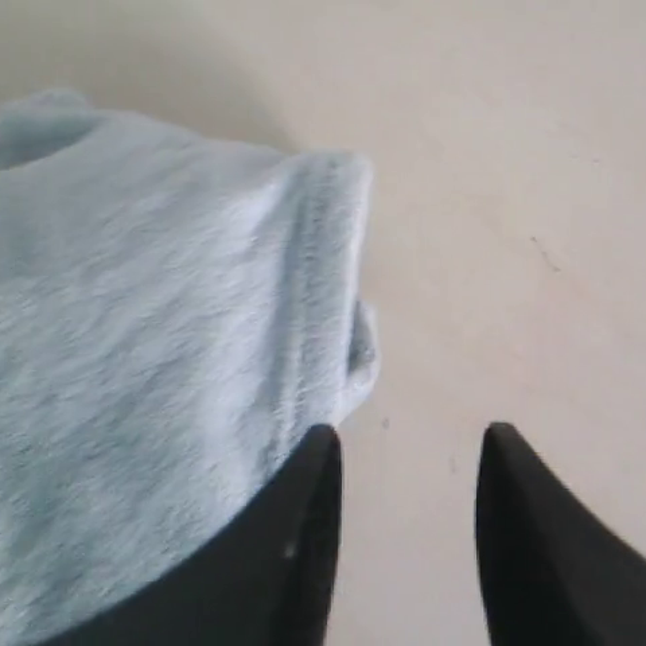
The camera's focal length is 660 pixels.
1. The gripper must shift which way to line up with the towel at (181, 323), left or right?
left
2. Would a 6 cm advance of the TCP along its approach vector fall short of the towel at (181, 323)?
yes
